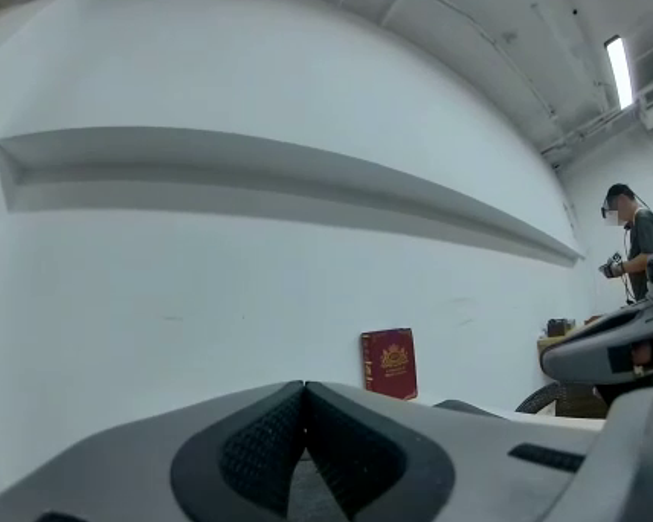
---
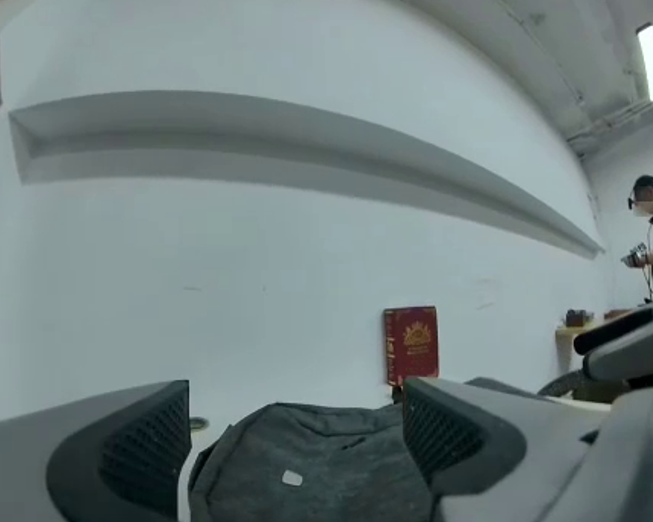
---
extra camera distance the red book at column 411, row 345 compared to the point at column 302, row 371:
8.5 cm
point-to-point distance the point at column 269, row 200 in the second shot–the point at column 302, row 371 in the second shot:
46.4 cm
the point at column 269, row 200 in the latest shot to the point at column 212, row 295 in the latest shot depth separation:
10.4 cm
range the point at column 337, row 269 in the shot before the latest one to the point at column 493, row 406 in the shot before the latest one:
110.0 cm
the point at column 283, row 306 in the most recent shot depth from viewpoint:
56.7 cm
